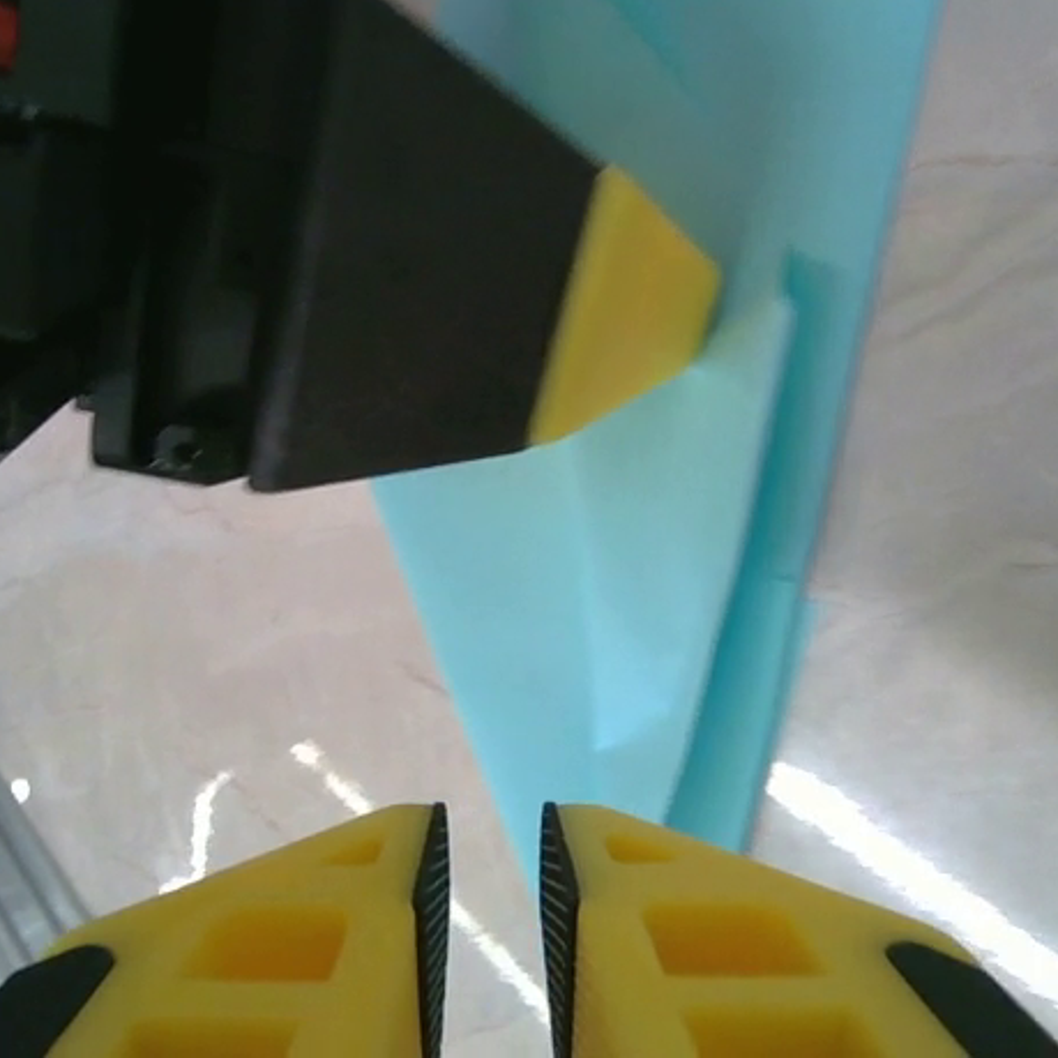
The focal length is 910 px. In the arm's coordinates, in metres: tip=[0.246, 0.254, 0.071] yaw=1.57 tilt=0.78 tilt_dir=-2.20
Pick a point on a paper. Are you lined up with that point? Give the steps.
Paper: at (676, 552)
Going straight down, the gripper lands at: (743, 718)
Error right in the picture ≈ -0.011 m
Error up in the picture ≈ 0.025 m
Picture right, in the arm's axes = (cos(yaw), sin(yaw)) = (cos(1.57), sin(1.57)) = (0.001, 1.000)
Picture up, in the arm's axes = (-sin(yaw), cos(yaw)) = (-1.000, 0.001)
Move = error right · picture right + error up · picture up = -0.011 · (0.001, 1.000) + 0.025 · (-1.000, 0.001) = (-0.025, -0.011) m
Goal = tip + move = (0.246, 0.254) + (-0.025, -0.011) = (0.221, 0.243) m
Length of the move = √((-0.025)² + (-0.011)²) = 0.027 m
Lined up (within 0.02 m)? 0.027 ≥ 0.02, so no
